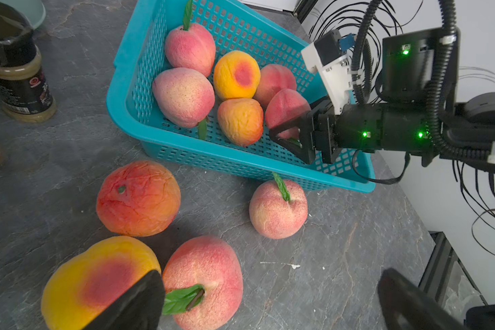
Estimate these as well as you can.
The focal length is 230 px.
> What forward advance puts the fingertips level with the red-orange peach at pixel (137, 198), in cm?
Approximately 10.1cm.
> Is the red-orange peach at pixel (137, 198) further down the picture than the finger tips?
No.
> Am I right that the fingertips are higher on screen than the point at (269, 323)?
Yes.
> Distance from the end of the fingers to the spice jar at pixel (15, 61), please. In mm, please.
roughly 249mm
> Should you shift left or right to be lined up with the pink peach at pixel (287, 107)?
Right, as far as I can tell.
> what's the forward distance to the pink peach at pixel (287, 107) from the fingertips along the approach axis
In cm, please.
26.2cm or so.
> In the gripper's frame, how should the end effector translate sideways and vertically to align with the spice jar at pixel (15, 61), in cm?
Shift 20.3cm left and 6.6cm up.
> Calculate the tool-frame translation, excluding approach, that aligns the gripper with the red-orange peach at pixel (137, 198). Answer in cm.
Move 11.9cm left and 4.0cm down.
